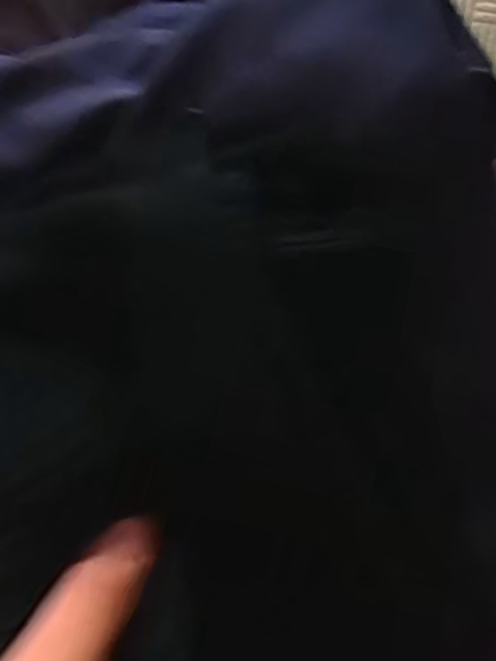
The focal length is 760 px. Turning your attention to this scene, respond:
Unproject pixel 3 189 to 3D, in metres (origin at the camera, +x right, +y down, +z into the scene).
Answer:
(-0.082, -0.050, 0.270)

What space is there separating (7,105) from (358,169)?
0.434 feet

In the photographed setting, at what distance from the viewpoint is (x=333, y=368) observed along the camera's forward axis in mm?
263

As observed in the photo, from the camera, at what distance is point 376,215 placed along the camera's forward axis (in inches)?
9.71

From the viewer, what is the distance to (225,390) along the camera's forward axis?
0.27m

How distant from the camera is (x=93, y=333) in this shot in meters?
0.26

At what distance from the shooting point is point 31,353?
0.26m

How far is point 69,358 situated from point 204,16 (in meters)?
0.12

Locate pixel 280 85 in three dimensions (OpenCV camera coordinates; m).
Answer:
(0.010, -0.081, 0.240)

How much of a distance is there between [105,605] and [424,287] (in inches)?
5.13

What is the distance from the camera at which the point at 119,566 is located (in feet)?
0.79

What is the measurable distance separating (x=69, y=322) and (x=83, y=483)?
49mm

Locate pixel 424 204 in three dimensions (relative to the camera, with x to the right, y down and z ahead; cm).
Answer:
(5.9, -4.2, 24.4)

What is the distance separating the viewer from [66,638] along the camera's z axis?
22.5cm

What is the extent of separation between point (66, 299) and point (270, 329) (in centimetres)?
6.6

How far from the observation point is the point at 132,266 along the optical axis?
25.9 cm

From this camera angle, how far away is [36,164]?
271 millimetres
